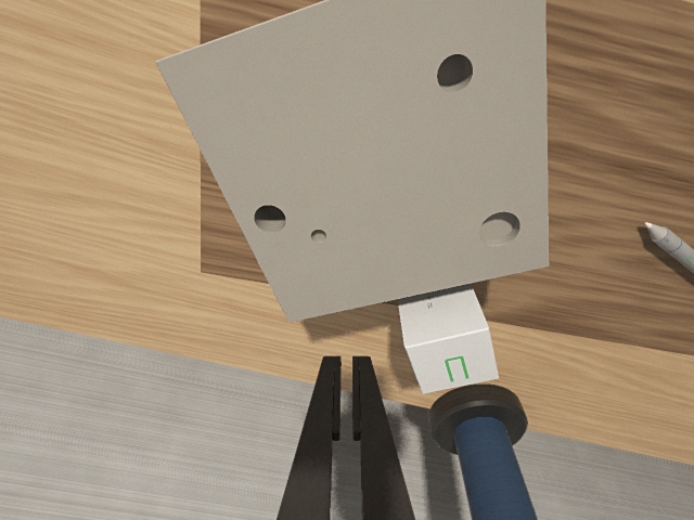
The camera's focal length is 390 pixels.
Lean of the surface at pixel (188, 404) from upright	0 deg
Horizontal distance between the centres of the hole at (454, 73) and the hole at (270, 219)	9.8 cm
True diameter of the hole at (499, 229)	1.9 cm
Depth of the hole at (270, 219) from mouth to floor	1.7 cm
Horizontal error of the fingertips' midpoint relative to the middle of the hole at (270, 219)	4.1 cm
